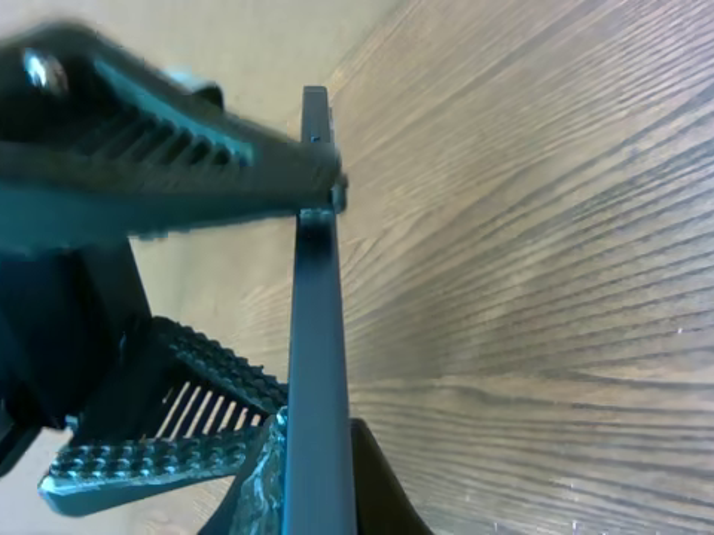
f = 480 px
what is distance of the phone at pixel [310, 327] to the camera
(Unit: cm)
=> 7.4
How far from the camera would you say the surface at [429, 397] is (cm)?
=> 30.0
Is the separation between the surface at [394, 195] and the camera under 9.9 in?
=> no
